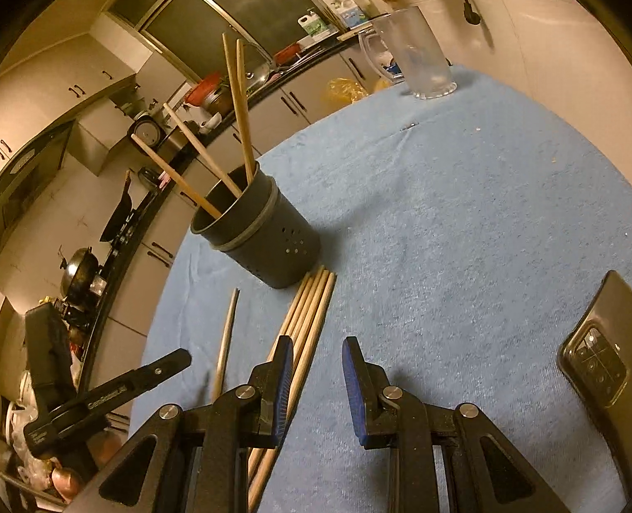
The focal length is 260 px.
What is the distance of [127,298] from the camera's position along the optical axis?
835mm

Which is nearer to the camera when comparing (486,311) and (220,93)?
(486,311)

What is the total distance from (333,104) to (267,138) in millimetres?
855

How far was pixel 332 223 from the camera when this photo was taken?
259 mm

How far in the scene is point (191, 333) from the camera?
0.992 feet

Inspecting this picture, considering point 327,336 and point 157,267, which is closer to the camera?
point 327,336

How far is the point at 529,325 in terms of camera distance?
4.19 inches

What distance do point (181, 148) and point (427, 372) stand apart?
171.3 cm

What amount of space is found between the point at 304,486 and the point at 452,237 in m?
0.21

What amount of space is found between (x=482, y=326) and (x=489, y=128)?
8.75 inches

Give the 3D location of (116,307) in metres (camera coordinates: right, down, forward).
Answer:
(-0.802, 0.184, 0.775)

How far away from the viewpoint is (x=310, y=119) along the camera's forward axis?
4.212ft

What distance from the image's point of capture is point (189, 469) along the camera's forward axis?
0.05m

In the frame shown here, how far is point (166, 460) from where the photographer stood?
0.136 ft

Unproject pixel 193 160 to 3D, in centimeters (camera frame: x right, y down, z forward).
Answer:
(-78.2, -62.9, 142.4)

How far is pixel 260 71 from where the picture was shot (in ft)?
4.84

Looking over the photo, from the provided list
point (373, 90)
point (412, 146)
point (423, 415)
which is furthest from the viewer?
point (373, 90)

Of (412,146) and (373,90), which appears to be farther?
(373,90)

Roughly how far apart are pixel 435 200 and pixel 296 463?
9.28 inches

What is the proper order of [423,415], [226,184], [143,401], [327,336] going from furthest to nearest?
[143,401]
[226,184]
[327,336]
[423,415]

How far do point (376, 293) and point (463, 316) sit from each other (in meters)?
0.07

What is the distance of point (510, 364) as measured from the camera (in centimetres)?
10.2

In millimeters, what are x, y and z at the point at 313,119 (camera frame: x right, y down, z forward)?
(-16, -769, 1284)
